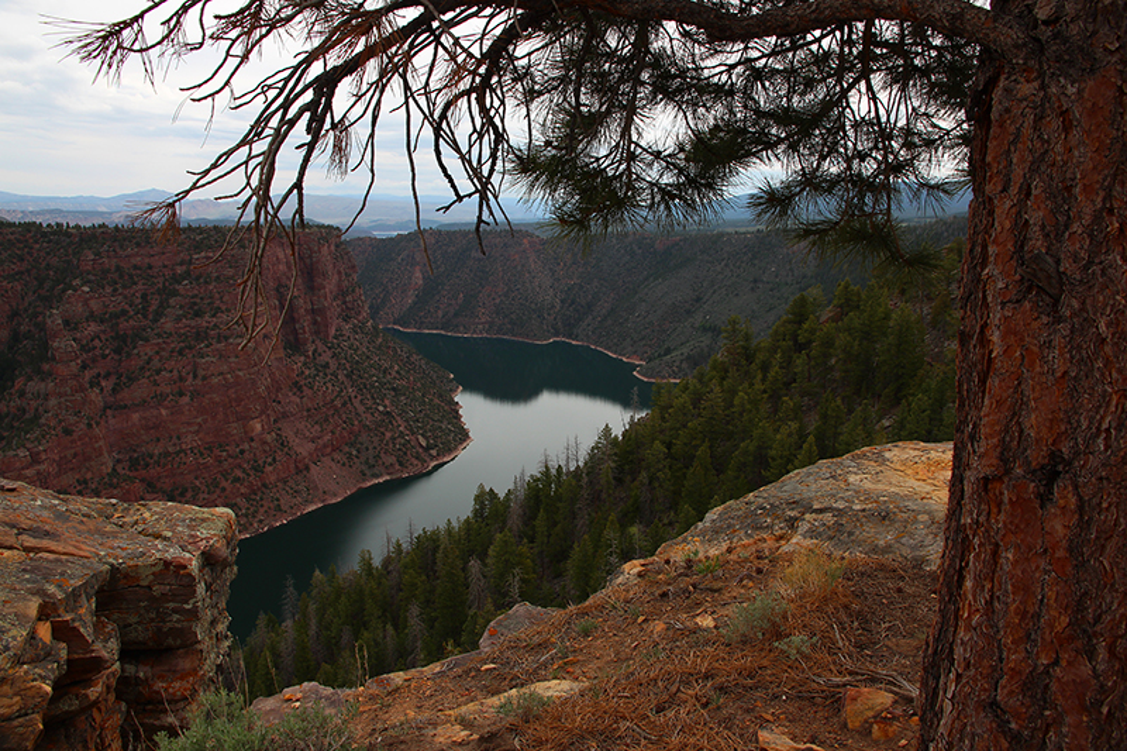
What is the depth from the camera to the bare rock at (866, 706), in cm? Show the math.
Edges: (844, 699), (895, 699)
Actual span parallel to the image plane ≈ 21.0 cm
Apparent span = 895 − 844 = 51 px
Focal length ≈ 630 px
Distance = focal length × actual span / apparent span = 630 × 21.0 / 51 = 259.4 cm
